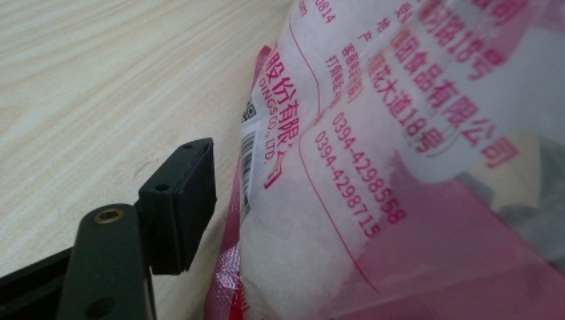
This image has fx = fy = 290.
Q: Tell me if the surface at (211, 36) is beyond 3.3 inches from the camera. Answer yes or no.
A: yes
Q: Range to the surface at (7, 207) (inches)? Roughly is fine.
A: about 4 inches
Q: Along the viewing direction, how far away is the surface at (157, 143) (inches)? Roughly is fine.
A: about 5 inches
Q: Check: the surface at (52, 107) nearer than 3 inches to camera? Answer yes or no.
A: no
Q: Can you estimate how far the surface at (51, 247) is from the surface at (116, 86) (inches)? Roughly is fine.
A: about 3 inches
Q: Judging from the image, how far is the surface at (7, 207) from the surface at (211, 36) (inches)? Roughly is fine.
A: about 5 inches
